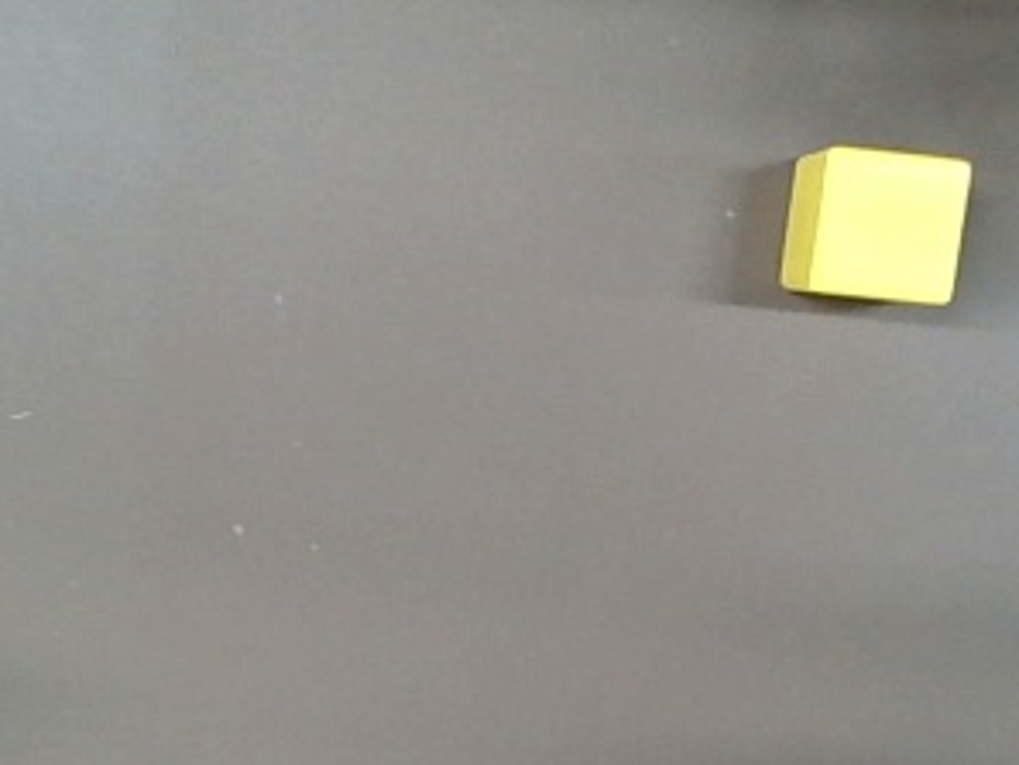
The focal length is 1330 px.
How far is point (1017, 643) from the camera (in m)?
0.528
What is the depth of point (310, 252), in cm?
50.7
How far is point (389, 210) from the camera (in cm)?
50.3
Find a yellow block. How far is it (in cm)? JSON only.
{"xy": [876, 228], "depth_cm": 45.2}
